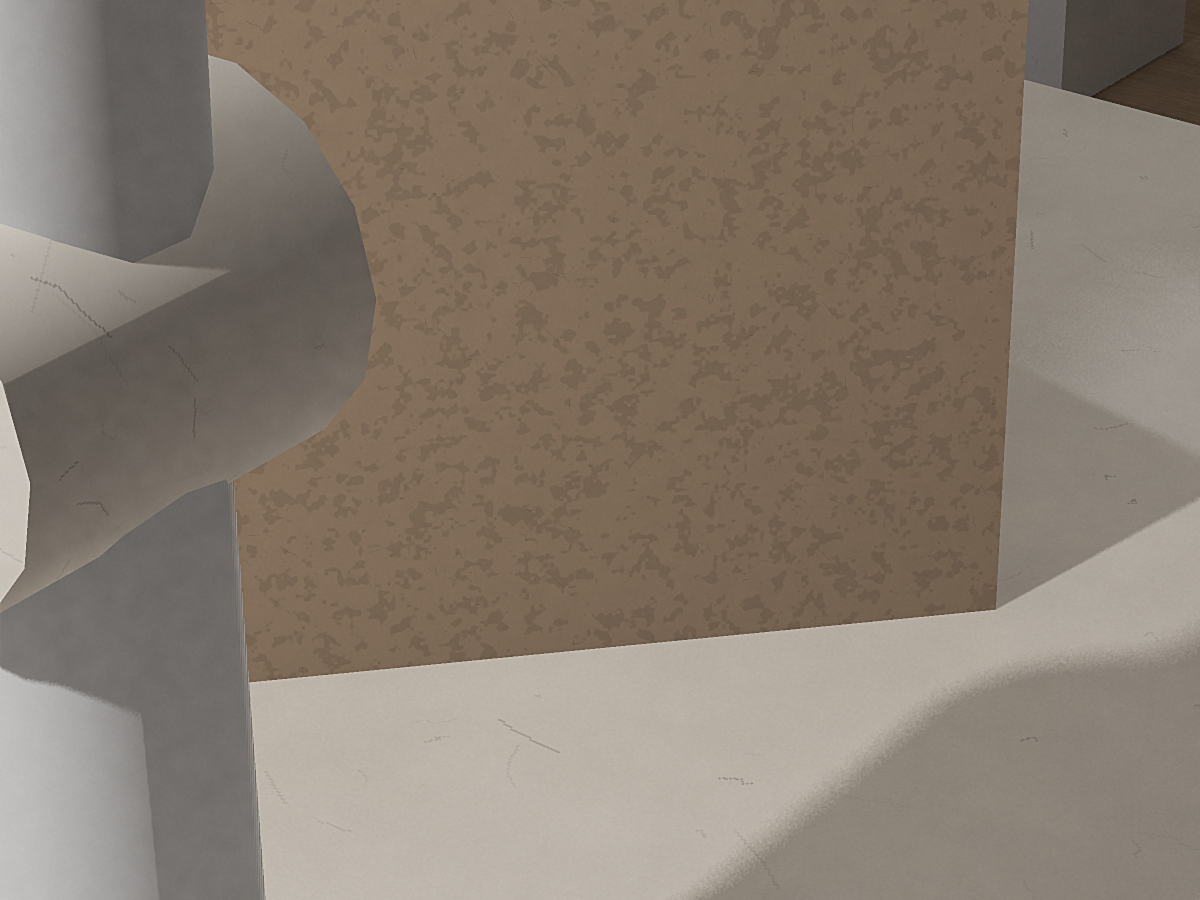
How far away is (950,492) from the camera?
767 millimetres

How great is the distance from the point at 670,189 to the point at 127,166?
278 millimetres

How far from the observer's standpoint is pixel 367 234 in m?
0.711

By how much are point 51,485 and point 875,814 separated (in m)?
0.304

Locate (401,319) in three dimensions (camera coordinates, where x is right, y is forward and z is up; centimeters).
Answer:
(-4.4, 72.2, 2.9)

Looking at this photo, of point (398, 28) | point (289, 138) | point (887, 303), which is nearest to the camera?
point (289, 138)

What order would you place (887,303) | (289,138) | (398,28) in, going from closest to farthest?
(289,138), (398,28), (887,303)

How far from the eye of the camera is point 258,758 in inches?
28.82

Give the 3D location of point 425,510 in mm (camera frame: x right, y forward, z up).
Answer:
(-40, 746, -14)

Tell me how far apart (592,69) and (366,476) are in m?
0.109

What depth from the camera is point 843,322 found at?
74.1 centimetres

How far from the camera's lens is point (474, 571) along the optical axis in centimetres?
75.6

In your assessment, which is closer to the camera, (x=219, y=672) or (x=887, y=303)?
(x=219, y=672)

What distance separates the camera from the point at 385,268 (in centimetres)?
71.6

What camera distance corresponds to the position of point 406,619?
2.491 ft

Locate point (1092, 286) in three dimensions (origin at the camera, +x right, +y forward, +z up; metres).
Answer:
(0.144, 0.943, 0.048)

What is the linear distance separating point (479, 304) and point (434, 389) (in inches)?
0.91

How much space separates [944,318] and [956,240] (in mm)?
20

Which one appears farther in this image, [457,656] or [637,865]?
[457,656]

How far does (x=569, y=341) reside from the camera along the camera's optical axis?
73.2cm

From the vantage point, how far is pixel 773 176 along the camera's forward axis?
0.721m

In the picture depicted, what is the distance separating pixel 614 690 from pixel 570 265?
10.3 centimetres
